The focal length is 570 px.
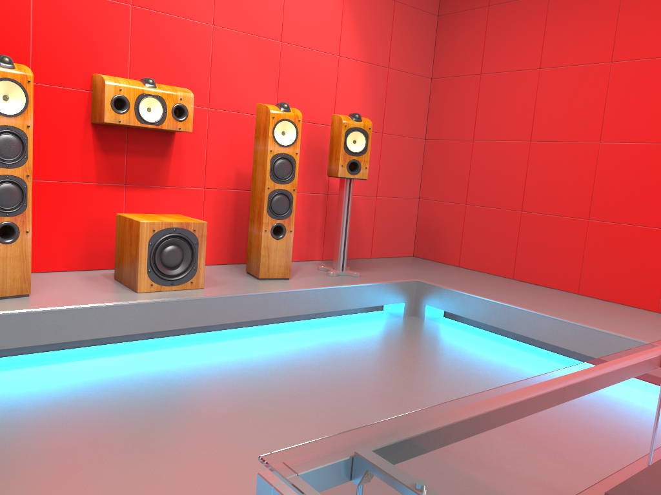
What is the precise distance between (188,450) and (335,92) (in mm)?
2965

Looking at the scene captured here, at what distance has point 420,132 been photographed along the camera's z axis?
4769 mm

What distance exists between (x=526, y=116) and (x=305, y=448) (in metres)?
4.00

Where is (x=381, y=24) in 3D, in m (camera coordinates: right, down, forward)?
(0.38, -1.69, 4.33)

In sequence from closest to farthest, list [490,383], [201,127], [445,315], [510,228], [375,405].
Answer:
[375,405] < [490,383] < [201,127] < [445,315] < [510,228]

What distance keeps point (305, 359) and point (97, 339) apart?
101 cm

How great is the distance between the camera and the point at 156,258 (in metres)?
2.87

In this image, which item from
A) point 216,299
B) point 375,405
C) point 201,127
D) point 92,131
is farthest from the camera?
point 201,127

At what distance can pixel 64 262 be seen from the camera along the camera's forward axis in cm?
318

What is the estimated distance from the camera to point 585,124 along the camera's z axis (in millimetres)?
3744

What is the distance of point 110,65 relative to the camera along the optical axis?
3.17 m

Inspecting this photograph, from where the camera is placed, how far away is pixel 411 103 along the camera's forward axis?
15.3 feet

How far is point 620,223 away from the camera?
3.58 m

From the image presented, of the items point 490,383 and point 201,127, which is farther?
point 201,127

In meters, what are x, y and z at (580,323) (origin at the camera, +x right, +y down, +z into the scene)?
(1.30, 0.39, 2.98)

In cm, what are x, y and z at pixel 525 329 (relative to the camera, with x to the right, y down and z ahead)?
(109, 46, 322)

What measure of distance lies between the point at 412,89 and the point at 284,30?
4.21ft

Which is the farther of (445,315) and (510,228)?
(510,228)

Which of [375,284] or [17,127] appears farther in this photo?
[375,284]

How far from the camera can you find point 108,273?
3241 mm

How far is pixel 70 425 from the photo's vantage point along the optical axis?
195cm

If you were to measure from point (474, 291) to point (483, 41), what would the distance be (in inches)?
79.0

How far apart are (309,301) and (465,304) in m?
0.98
